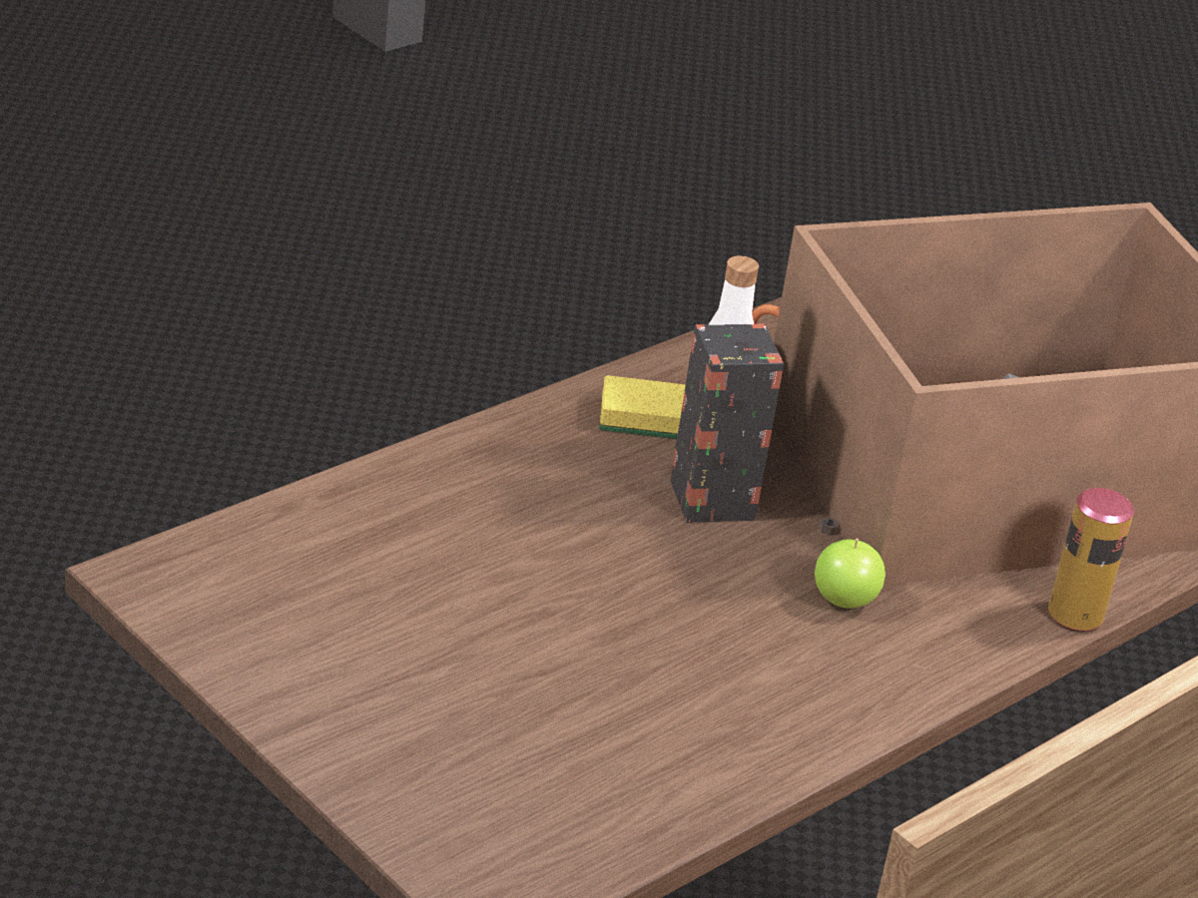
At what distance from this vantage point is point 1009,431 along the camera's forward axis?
240.9 centimetres

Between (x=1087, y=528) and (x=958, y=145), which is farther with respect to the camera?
(x=958, y=145)

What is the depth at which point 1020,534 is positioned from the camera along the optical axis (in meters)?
2.492

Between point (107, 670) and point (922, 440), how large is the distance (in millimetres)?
1581

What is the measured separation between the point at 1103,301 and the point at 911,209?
2221 mm

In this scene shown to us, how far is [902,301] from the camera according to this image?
2.662 meters

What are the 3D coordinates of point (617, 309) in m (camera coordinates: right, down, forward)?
(0.032, -0.242, 4.524)

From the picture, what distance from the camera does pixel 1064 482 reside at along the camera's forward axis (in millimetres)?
2470

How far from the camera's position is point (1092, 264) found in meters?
2.713

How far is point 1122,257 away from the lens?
8.924 feet

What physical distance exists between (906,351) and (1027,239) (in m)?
0.168

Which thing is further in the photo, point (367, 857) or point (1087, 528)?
point (1087, 528)

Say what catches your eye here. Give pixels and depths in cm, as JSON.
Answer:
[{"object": "box", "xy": [726, 422], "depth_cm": 245.9}, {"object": "sponge", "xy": [641, 407], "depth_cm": 262.5}]

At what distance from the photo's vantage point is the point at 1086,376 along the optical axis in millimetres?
2403

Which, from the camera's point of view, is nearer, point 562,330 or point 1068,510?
point 1068,510

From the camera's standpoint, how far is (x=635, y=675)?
91.34 inches

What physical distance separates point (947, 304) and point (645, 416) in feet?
1.111

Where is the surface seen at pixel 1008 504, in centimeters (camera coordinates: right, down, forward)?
(38.7, 5.2, 246.3)
